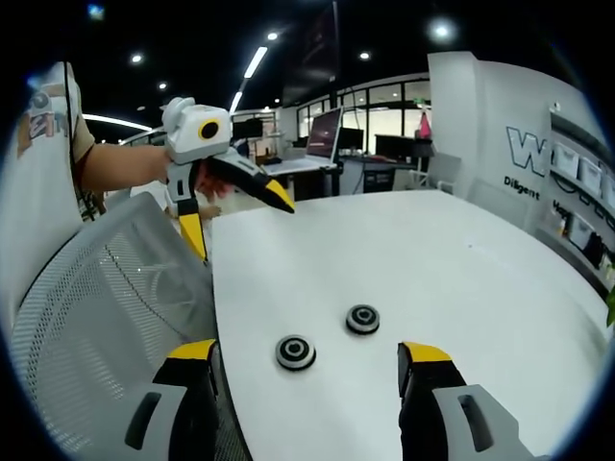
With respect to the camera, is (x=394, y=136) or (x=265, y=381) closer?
(x=265, y=381)

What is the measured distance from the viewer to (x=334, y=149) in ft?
2.23

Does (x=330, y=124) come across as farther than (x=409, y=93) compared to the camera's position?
No

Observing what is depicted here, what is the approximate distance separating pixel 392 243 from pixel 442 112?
2319 millimetres

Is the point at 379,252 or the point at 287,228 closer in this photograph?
the point at 379,252

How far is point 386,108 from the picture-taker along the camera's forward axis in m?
2.83

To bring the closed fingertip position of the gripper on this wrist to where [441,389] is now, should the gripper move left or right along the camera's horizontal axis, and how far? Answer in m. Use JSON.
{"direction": "right", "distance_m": 0.067}

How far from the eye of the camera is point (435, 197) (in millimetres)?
843

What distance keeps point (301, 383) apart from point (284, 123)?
4902 mm

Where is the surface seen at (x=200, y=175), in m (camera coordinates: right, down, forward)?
(-0.145, -0.091, 0.232)

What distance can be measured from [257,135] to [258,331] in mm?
3437

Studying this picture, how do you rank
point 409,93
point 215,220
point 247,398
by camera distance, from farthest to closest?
1. point 409,93
2. point 215,220
3. point 247,398

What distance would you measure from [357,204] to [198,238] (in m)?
0.57

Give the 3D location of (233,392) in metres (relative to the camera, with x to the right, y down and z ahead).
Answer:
(-0.078, 0.154, 0.158)

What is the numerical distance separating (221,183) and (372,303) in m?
0.27

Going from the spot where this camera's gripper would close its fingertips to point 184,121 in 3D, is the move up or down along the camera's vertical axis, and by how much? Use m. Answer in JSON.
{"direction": "up", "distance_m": 0.195}

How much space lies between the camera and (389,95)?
2.66 meters

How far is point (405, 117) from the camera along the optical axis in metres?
2.58

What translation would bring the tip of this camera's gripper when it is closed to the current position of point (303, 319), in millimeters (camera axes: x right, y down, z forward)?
(-13, 38, 130)

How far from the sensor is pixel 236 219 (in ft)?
1.83

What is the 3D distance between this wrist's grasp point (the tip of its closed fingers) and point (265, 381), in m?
0.11

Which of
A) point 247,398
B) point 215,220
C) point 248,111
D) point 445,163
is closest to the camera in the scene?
point 247,398

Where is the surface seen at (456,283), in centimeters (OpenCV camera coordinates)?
(27.4, 7.5, 30.2)

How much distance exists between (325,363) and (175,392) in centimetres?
16.5

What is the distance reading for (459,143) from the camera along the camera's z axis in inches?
60.73

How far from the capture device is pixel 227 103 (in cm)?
358.3

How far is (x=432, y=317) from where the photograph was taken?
0.24 m
